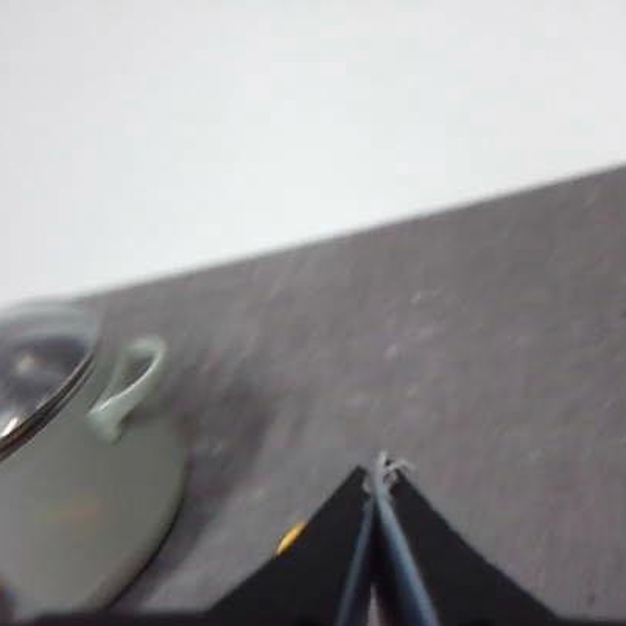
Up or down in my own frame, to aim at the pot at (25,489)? Down
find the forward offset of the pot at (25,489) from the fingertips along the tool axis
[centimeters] About 20.5 centimeters
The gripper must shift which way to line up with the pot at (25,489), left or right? Left
